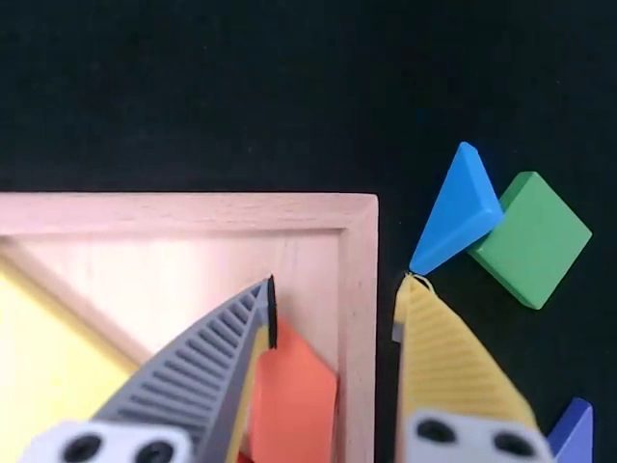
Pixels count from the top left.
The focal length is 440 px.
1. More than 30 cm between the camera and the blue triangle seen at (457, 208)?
no
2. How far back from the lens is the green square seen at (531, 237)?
roughly 15.2 cm
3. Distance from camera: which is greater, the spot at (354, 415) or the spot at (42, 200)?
the spot at (354, 415)
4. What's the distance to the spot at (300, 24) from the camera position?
roughly 12.9 cm
